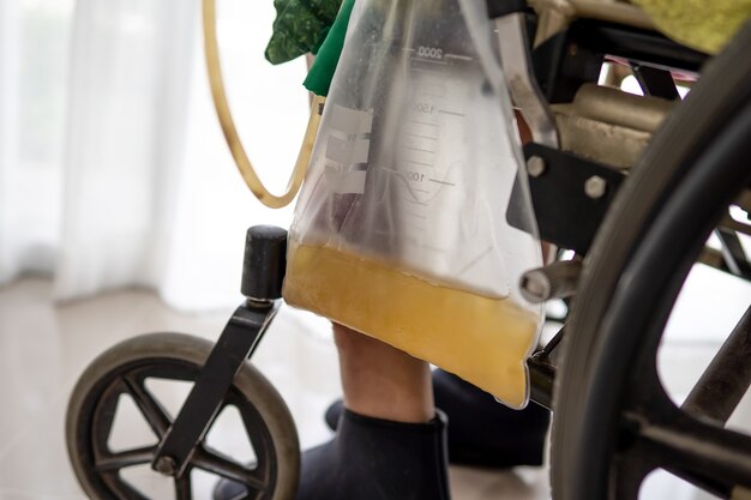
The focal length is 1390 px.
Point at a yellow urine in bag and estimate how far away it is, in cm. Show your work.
Location: (419, 317)
Edge pixels: (289, 264), (524, 360)
Apparent size = sqrt((524 - 289)^2 + (360 - 264)^2) = 254 px
Real size ≈ 19.3 cm
Depth = focal length * real size / apparent size = 1390 * 19.3 / 254 = 105.6 cm
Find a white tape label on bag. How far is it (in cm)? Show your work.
Location: (347, 150)
Edge pixels: (326, 149), (367, 152)
Apparent size = sqrt((367 - 326)^2 + (152 - 149)^2) = 41 px
Real size ≈ 3.2 cm
Depth = focal length * real size / apparent size = 1390 * 3.2 / 41 = 108.5 cm
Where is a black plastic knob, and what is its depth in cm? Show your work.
Location: (264, 263)
Edge pixels: (260, 299), (268, 226)
Apparent size = sqrt((268 - 260)^2 + (299 - 226)^2) = 73 px
Real size ≈ 6.3 cm
Depth = focal length * real size / apparent size = 1390 * 6.3 / 73 = 120.0 cm
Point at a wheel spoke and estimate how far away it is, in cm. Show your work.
Location: (228, 469)
Edge pixels: (196, 455), (266, 486)
Apparent size = sqrt((266 - 196)^2 + (486 - 455)^2) = 77 px
Real size ≈ 7.0 cm
Depth = focal length * real size / apparent size = 1390 * 7.0 / 77 = 126.4 cm
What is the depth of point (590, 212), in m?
0.937
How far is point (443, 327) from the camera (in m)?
1.052
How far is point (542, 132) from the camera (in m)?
0.964
